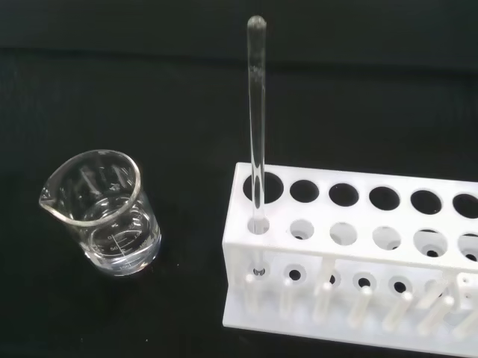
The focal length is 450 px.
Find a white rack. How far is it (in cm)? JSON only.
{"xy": [351, 254], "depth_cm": 30.2}
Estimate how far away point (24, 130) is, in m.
0.495
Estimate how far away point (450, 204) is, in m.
0.322
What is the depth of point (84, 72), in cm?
54.6
